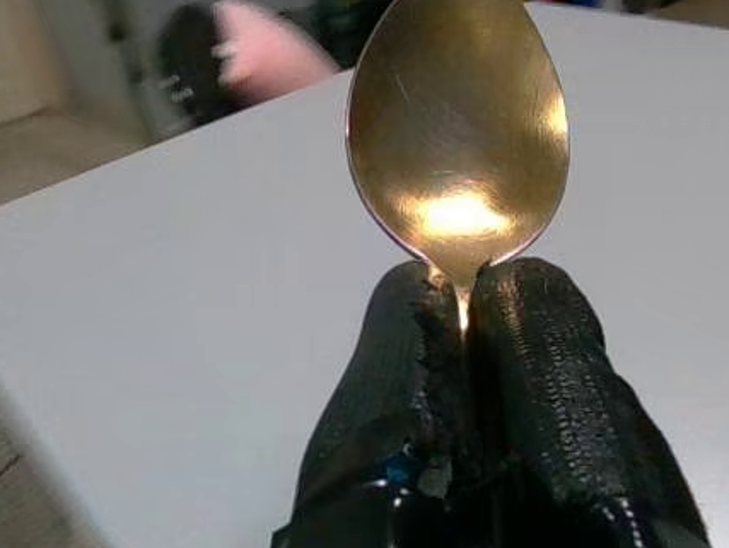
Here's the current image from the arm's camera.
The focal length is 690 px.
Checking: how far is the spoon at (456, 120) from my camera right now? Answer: I'd estimate 11.8cm.
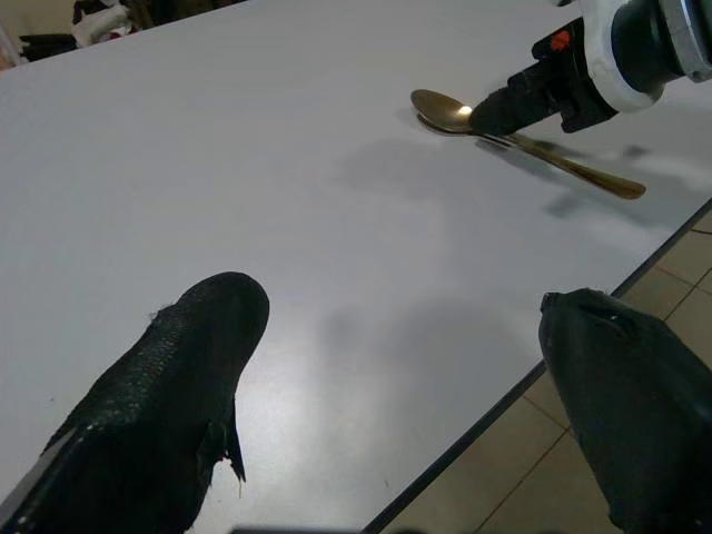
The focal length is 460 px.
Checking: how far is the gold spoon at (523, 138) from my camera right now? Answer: I'd estimate 33.8cm.
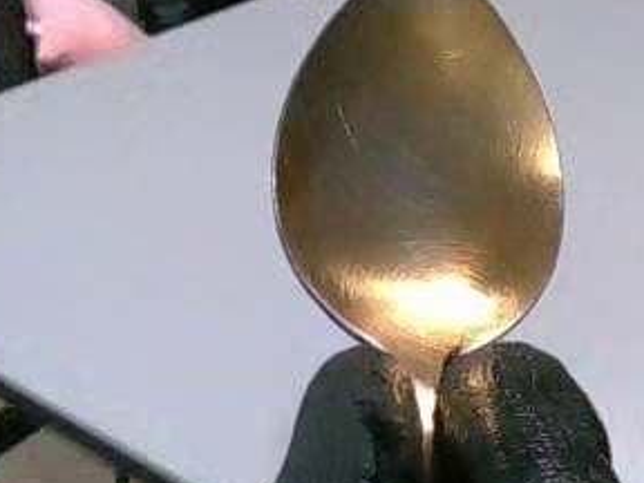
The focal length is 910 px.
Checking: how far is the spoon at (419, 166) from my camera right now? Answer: I'd estimate 12.4cm.
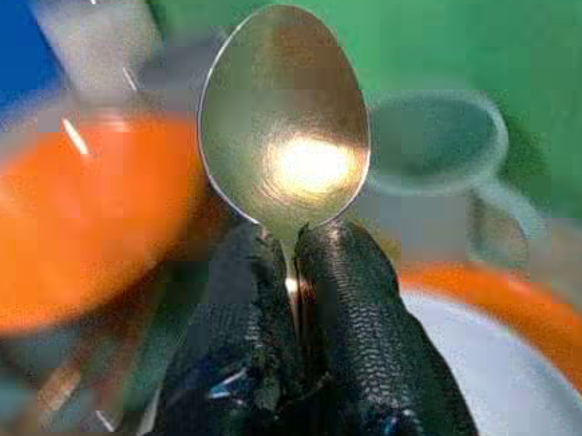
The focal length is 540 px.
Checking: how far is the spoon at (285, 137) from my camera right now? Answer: I'd estimate 12.3cm.
